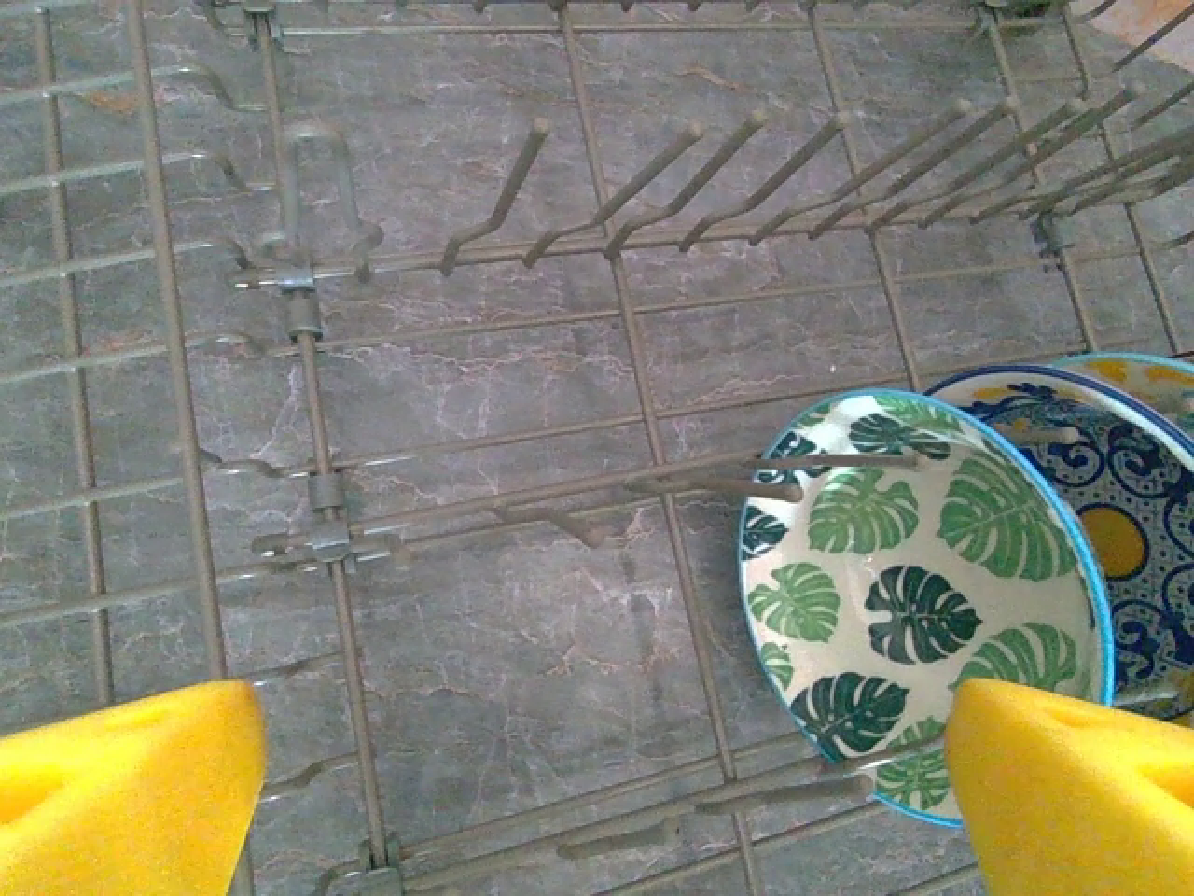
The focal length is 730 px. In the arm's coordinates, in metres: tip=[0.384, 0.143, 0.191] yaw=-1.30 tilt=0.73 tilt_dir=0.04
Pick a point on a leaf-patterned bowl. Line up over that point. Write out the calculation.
Leaf-patterned bowl: pixel (905, 583)
Going straight down, the gripper lands at: (508, 662)
Offset right in the image ≈ 0.134 m
Offset up in the image ≈ 0.027 m
Image right, in the arm's axes = (cos(yaw), sin(yaw)) = (cos(-1.30), sin(-1.30)) = (0.267, -0.964)
Image up, in the arm's axes = (-sin(yaw), cos(yaw)) = (0.964, 0.267)
Move = offset right × image right + offset up × image up = 0.134 × (0.267, -0.964) + 0.027 × (0.964, 0.267) = (0.062, -0.122) m
Goal = tip + move = (0.384, 0.143) + (0.062, -0.122) = (0.446, 0.021) m
Length of the move = √(0.062² + (-0.122)²) = 0.137 m
Lined up to begin with (within 0.02 m)? 0.137 ≥ 0.02, so no
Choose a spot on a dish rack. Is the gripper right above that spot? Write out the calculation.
Dish rack: pixel (263, 206)
Going straight down, the gripper lands at: (508, 662)
Offset right in the image ≈ -0.099 m
Offset up in the image ≈ 0.167 m
Image right, in the arm's axes = (cos(yaw), sin(yaw)) = (cos(-1.30), sin(-1.30)) = (0.267, -0.964)
Image up, in the arm's axes = (-sin(yaw), cos(yaw)) = (0.964, 0.267)
Move = offset right × image right + offset up × image up = -0.099 × (0.267, -0.964) + 0.167 × (0.964, 0.267) = (0.135, 0.140) m
Goal = tip + move = (0.384, 0.143) + (0.135, 0.140) = (0.519, 0.283) m
Length of the move = √(0.135² + 0.140²) = 0.194 m
Lined up (within 0.02 m)? 0.194 ≥ 0.02, so no
